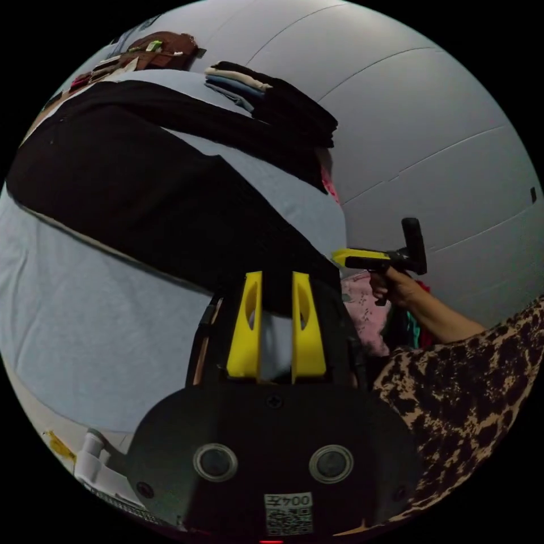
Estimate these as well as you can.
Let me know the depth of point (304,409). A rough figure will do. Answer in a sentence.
I'd say 4 cm.
